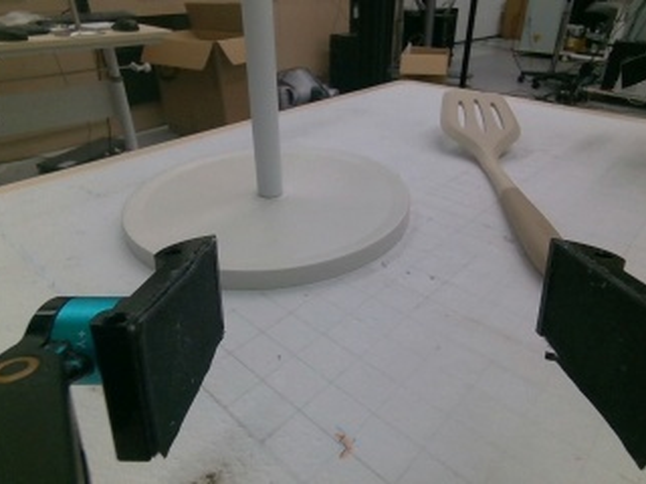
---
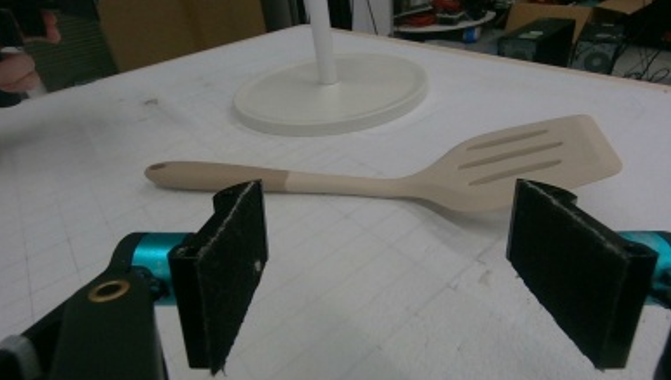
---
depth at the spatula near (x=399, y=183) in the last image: 0.245 meters
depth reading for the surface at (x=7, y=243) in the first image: 0.301 meters
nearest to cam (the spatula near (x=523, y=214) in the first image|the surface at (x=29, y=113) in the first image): The spatula near (x=523, y=214) in the first image
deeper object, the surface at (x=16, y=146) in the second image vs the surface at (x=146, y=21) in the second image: The surface at (x=146, y=21) in the second image
